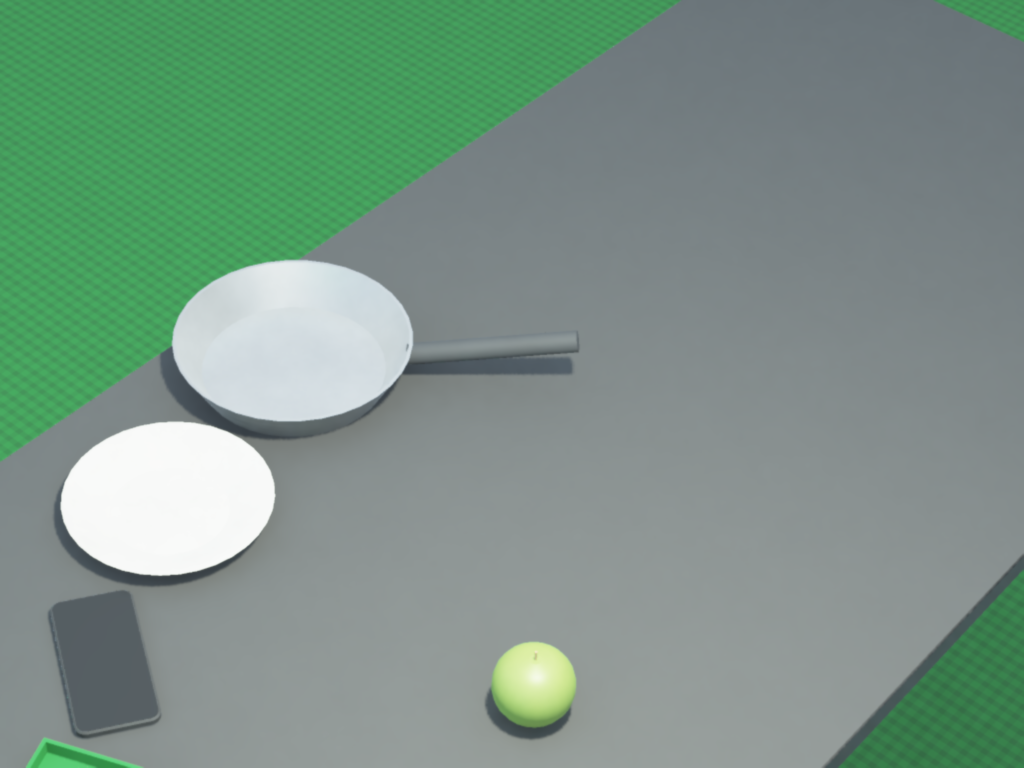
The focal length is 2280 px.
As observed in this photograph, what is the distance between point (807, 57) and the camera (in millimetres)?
2752

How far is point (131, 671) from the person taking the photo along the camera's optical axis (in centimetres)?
201.0

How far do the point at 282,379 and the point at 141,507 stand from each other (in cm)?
21.9

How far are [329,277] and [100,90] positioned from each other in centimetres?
185.3

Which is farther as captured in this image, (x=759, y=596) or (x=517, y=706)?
(x=759, y=596)

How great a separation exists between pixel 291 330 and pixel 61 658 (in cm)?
47.9

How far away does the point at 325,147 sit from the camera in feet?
13.101

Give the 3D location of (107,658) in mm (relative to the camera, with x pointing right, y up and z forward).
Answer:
(-359, -244, 2020)

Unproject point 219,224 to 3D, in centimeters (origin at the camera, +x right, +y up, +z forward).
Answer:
(-49.2, 26.8, 382.8)

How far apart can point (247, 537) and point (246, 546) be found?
0.075 ft

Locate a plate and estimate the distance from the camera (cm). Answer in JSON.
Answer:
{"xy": [167, 498], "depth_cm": 217.1}

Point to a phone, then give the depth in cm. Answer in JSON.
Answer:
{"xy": [105, 664], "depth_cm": 201.5}

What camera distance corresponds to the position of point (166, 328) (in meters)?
3.633

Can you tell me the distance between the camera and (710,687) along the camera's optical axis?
2.034 m

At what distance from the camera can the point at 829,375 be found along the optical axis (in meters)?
2.340

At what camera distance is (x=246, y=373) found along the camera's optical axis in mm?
2301

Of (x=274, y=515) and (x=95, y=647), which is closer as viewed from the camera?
(x=95, y=647)

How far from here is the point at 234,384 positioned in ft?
7.509

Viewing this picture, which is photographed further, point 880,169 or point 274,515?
point 880,169
